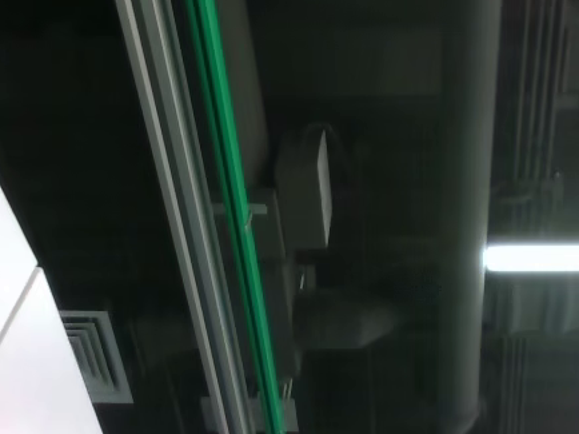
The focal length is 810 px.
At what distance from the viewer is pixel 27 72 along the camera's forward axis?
264.1cm

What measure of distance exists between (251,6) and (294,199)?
2.014ft

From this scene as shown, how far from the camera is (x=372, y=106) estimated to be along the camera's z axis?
2.676 m

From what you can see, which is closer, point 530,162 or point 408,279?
point 530,162

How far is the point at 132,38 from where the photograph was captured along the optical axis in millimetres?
1975

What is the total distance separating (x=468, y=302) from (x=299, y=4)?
112.1 centimetres

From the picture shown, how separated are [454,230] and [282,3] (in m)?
0.888

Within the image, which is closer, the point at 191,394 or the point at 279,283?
the point at 279,283

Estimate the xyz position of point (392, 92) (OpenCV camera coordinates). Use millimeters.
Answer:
(336, -404, 2631)

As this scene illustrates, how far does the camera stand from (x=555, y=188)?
2.671m

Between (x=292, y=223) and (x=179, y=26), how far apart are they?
0.766 metres

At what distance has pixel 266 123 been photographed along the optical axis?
2515mm

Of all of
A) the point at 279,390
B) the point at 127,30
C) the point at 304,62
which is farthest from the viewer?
the point at 279,390

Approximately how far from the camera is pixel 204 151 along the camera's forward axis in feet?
7.428

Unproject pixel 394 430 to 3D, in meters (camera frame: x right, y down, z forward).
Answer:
(0.482, 0.984, 3.767)

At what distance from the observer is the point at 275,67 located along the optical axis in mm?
2612

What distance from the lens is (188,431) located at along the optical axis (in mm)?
3519

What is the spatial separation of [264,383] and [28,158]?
3.689ft

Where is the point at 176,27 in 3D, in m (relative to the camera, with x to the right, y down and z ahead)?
(-0.285, -0.480, 2.057)

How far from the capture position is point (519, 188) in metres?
2.672

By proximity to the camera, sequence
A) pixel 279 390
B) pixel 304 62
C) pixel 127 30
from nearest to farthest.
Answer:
pixel 127 30 < pixel 304 62 < pixel 279 390

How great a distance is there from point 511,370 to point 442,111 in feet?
5.202
